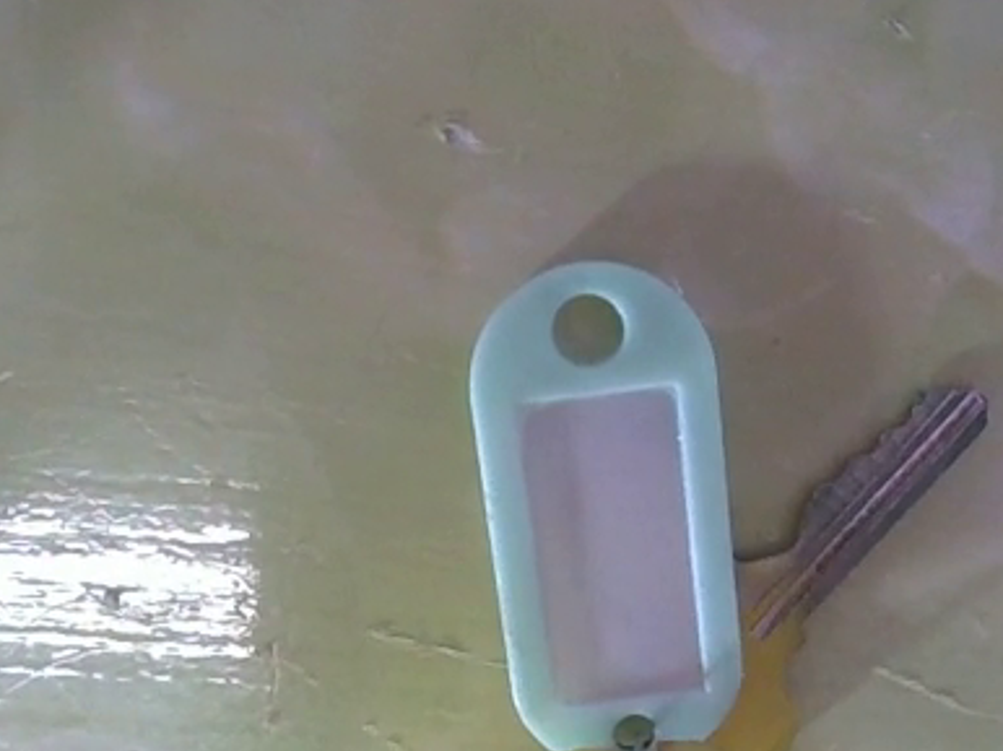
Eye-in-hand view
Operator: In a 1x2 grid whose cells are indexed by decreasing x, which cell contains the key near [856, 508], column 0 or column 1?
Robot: column 0
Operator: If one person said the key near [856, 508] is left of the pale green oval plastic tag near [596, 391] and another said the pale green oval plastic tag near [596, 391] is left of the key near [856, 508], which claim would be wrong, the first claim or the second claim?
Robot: the first claim
